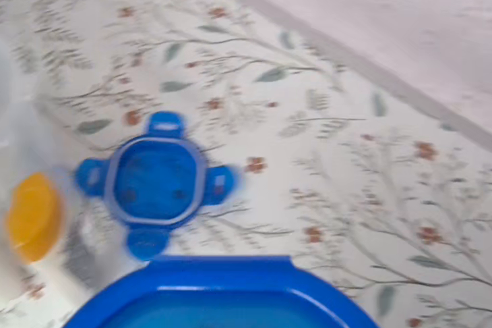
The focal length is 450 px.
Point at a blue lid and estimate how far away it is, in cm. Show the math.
Pixel: (154, 181)
Endpoints: (112, 214), (196, 146)
Span in the image = √((196 − 112)² + (214 − 146)²) = 108 px
Actual span ≈ 8.8 cm
Distance from the camera = focal length × actual span ÷ span in the image = 450 × 8.8 ÷ 108 = 36.7 cm
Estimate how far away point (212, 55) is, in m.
0.44
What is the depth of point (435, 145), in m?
0.40
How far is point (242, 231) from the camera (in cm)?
35.9
